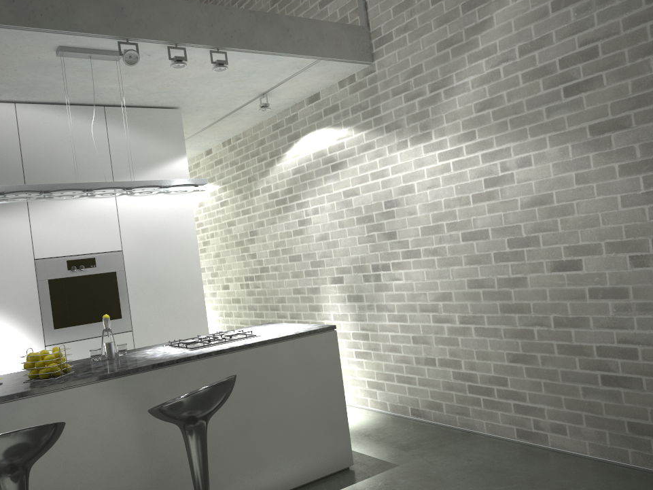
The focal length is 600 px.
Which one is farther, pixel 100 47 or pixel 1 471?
pixel 100 47

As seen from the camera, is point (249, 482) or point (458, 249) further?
point (458, 249)

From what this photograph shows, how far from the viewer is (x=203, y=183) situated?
14.2 feet

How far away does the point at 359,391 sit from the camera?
222 inches

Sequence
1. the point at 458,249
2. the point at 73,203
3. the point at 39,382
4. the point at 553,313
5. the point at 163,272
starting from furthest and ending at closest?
the point at 163,272
the point at 73,203
the point at 458,249
the point at 553,313
the point at 39,382

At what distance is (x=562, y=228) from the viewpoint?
148 inches

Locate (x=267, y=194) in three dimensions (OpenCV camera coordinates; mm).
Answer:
(-653, -562, 6651)

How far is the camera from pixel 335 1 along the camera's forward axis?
17.6ft

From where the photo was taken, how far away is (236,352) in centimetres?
366

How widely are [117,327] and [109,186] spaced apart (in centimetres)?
164

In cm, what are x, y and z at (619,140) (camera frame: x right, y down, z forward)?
(165, -59, 343)

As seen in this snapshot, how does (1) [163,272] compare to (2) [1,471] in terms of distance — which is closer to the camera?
(2) [1,471]

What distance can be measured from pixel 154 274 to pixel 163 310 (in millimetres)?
337

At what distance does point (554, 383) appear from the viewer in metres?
3.92

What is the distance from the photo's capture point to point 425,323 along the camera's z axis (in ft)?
15.9

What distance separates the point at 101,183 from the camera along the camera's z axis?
12.9 feet

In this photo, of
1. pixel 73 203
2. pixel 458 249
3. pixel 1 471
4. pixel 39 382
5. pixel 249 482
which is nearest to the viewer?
pixel 1 471

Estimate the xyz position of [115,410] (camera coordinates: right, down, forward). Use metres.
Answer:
(-1.13, 0.89, 3.22)

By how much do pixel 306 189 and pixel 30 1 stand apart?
3051 millimetres

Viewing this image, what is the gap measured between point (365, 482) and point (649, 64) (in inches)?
116

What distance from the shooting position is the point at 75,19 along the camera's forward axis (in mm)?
3675

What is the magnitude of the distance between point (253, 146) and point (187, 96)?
1552mm

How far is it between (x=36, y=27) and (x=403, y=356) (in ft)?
11.8
